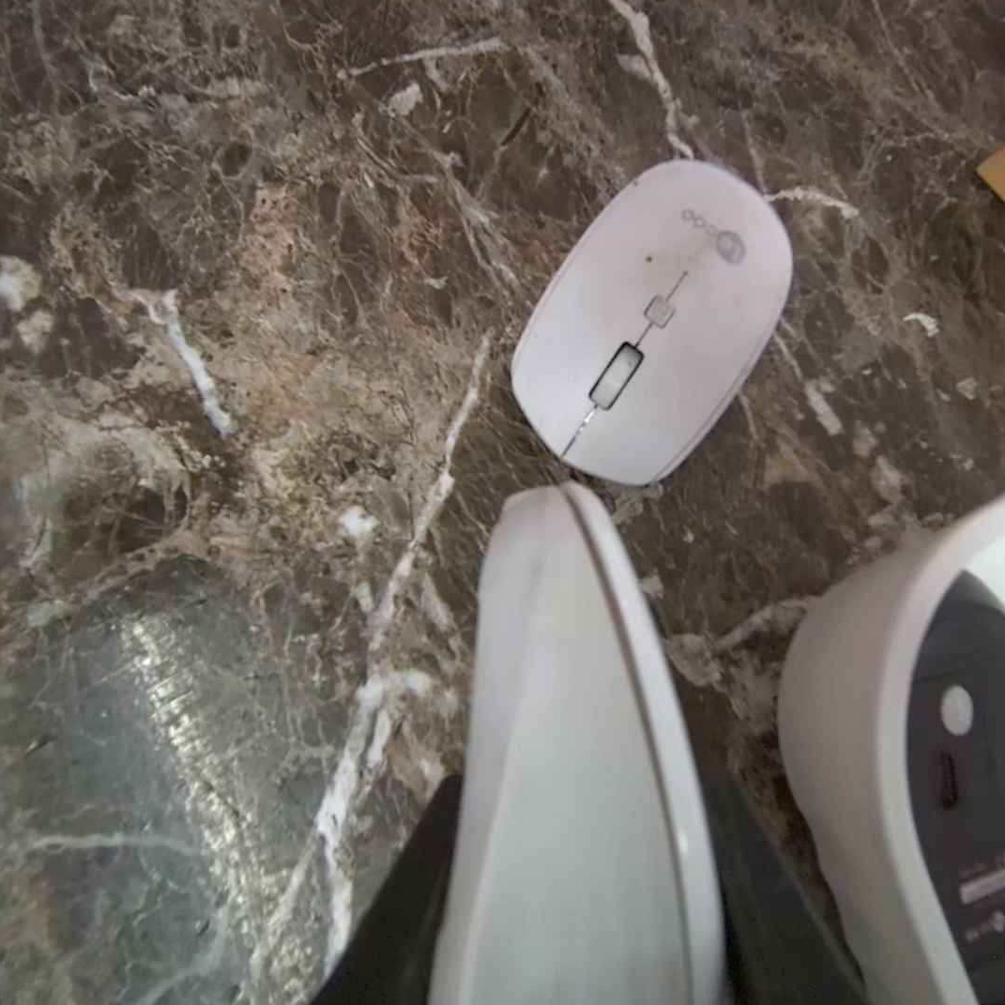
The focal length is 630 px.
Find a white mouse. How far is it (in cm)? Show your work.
Position in the image: (661, 303)
Opposite edges: (562, 459), (746, 183)
Apparent size = √((746 − 562)² + (459 − 183)²) = 332 px
Physical size ≈ 9.2 cm
Depth = focal length × physical size ÷ apparent size = 630 × 9.2 ÷ 332 = 17.5 cm
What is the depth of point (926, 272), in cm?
22.4
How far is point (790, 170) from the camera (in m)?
0.223
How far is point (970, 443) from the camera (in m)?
0.212
